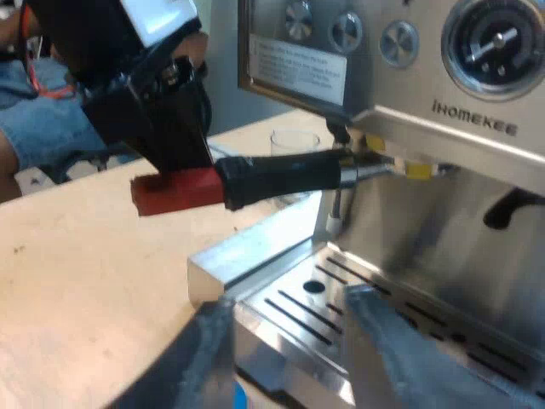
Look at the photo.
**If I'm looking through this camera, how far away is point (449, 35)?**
About 22.8 cm

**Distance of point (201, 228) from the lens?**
About 59.2 cm

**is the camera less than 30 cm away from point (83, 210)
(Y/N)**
N

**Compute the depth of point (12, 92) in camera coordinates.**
About 117.8 cm

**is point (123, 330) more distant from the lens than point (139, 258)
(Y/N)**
N

